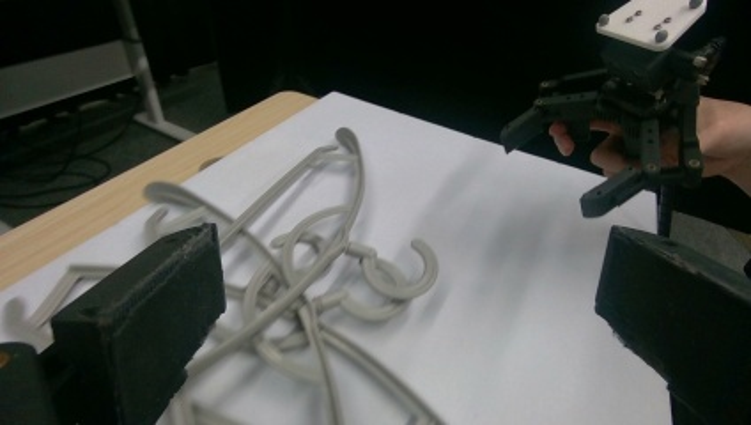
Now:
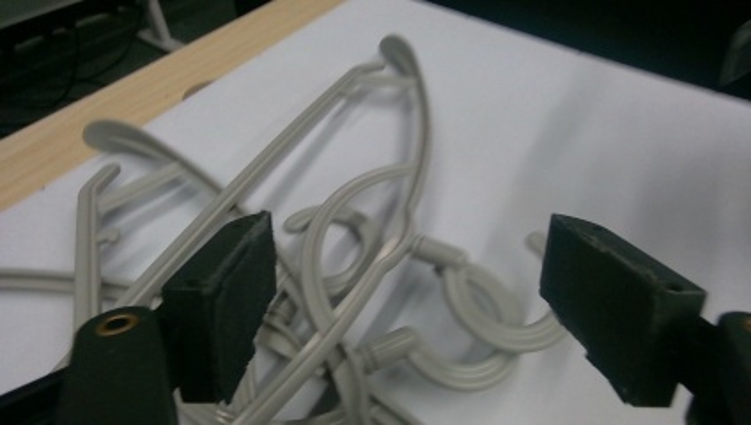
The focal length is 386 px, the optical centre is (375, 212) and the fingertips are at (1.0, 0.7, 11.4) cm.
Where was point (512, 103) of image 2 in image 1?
[424, 170]
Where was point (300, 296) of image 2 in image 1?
[281, 278]
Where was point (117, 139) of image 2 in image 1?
[165, 193]
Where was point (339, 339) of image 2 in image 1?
[300, 293]
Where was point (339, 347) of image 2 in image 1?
[301, 298]
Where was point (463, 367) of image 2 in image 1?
[374, 308]
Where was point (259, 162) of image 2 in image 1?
[257, 204]
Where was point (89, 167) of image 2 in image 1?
[146, 210]
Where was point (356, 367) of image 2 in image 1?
[312, 308]
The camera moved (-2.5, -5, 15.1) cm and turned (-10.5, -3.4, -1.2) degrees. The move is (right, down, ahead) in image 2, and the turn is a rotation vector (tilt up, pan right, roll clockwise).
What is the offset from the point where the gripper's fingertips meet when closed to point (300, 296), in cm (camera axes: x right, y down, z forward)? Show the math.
Same point in image 1: (281, 278)
Lens distortion: small
Corrected for the turn = (281, 278) rotated by (10.5, 3.4, 1.2) degrees = (306, 205)
Disparity in y = 205 - 296 = -91 px
Pixels from centre = 205 - 212 = -7 px
Depth = (focal length × move down - pixels from centre × move ahead) / disparity = (386 × (-5) - (-7) × 15.1) / (-91) = (-1930 - (-105.7)) / (-91) = -1824.3 / (-91) = 20.0 cm
Right of the camera = (x - centre x) × depth / focal length = (300 - 375) × 20.0 / 386 = -3.9 cm
Down from the camera = (y - centre y) × depth / focal length = (296 - 212) × 20.0 / 386 = 4.4 cm
Offset = (right, down, depth) - fingertips = (-3.9, 4.4, 20.0) - (1.0, 0.7, 11.4) = (-4.9, 3.7, 8.6) cm
Between the fingers? no
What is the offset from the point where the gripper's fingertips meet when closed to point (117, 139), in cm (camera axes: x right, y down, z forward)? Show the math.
Same point in image 1: (165, 193)
Lens distortion: small
Corrected for the turn = (165, 193) rotated by (10.5, 3.4, 1.2) degrees = (190, 118)
Disparity in x = 190 - 117 = 73 px
Pixels from centre = 190 - 375 = -185 px
Depth = (focal length × move right - pixels from centre × move ahead) / disparity = (386 × (-2.5) - (-185) × 15.1) / 73 = (-965 - (-2793.5)) / 73 = 1828.5 / 73 = 25.0 cm
Right of the camera ≈ -16.9 cm
Down from the camera ≈ -4.8 cm
Offset = (right, down, depth) - fingertips = (-16.9, -4.8, 25.0) - (1.0, 0.7, 11.4) = (-17.9, -5.5, 13.6) cm
Between the fingers? no
